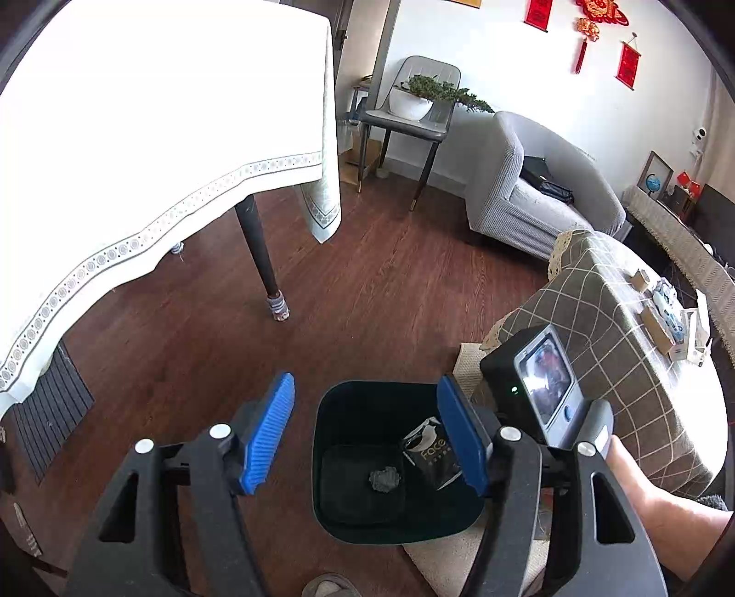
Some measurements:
1. Which of these is closer to the viewer: the white cloth seen at column 161, row 137 or the plant seen at column 413, row 101?
A: the plant
B: the white cloth
B
2. Can you tell how far the crumpled grey wad seen at column 384, row 480 is from the camera?
A: 0.249 meters
B: 2.057 meters
C: 1.018 meters
D: 0.504 meters
D
3. distance from the white cloth seen at column 161, row 137 to the plant seen at column 413, row 101?
A: 2.083 meters
B: 1.305 meters
B
4. Can you tell how far the spot at pixel column 561, row 288 is from the camera?
A: 0.478 meters
B: 0.758 meters
C: 0.302 meters
C
5. How far from the camera would you say the dark teal trash bin seen at column 340, row 399 is?
A: 0.563 meters
B: 0.391 meters
C: 0.811 meters
D: 1.167 meters
B
6. Estimate how far from the lens the grey sofa seen at column 528, row 204 is.
A: 2.691 meters
B: 0.967 meters
C: 0.580 meters
D: 1.613 meters
B
7. Which is more close to camera, the spot at pixel column 550, row 355 or the spot at pixel column 208, row 341?
A: the spot at pixel column 208, row 341
B: the spot at pixel column 550, row 355
B
8. Find which of the spot at pixel column 503, row 98 and the spot at pixel column 591, row 302 lies farther from the camera.
A: the spot at pixel column 591, row 302
B: the spot at pixel column 503, row 98
B
